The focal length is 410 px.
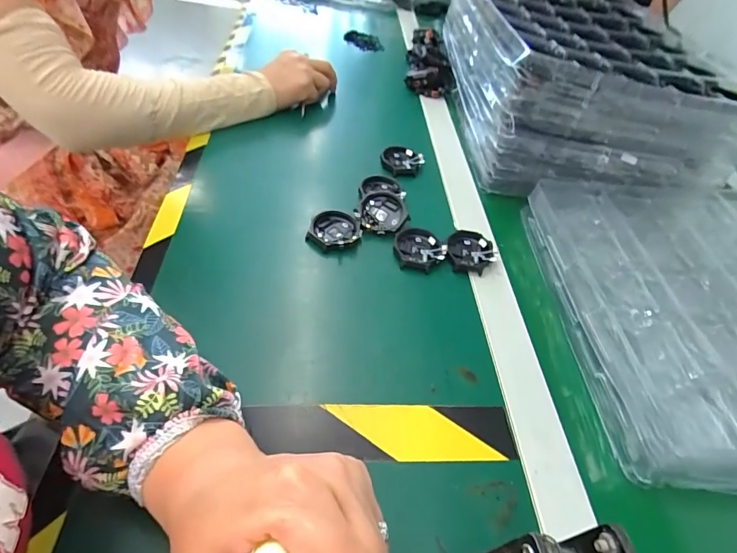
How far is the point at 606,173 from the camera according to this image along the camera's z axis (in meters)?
0.499

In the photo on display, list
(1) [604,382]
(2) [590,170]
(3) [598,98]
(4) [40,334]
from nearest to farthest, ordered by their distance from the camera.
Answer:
(4) [40,334] → (1) [604,382] → (3) [598,98] → (2) [590,170]

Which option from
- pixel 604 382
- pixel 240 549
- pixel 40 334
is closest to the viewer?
pixel 240 549

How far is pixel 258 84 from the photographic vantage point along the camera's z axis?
1.745 feet

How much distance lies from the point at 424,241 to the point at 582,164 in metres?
0.232

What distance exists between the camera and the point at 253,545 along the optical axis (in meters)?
0.138

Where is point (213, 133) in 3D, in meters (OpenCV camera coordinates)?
(-0.199, -0.184, 0.533)

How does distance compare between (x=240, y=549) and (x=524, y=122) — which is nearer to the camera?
(x=240, y=549)

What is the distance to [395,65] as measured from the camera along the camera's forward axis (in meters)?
0.828

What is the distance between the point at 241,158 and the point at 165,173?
0.650ft

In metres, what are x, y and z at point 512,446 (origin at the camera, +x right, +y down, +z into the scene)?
(0.104, 0.123, 0.299)

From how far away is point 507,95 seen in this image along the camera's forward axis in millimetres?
457

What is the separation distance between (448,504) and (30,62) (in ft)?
1.738

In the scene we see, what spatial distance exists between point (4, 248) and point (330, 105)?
51.5 cm

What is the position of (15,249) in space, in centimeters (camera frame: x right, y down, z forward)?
(-18.9, -1.5, 22.4)

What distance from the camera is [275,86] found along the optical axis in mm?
580

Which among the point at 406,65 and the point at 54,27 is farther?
the point at 406,65

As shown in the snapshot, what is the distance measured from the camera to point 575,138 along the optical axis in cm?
47.0

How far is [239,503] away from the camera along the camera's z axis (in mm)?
149

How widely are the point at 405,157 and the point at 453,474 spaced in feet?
1.260

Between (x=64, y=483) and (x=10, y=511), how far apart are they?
89 mm

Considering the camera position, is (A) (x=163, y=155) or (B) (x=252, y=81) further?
(A) (x=163, y=155)

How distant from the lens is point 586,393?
35.6 cm
